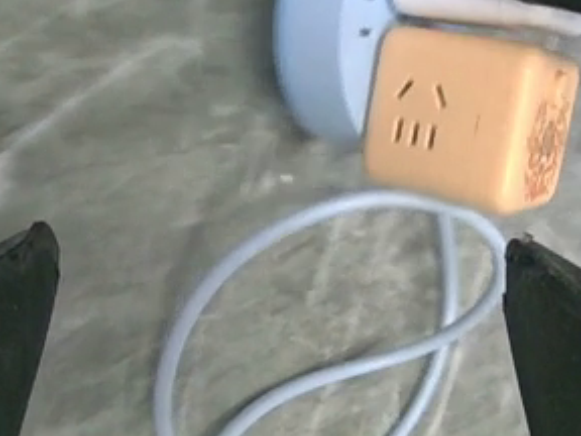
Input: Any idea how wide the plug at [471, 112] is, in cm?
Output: 6.8 cm
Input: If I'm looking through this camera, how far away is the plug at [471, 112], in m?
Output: 0.257 m
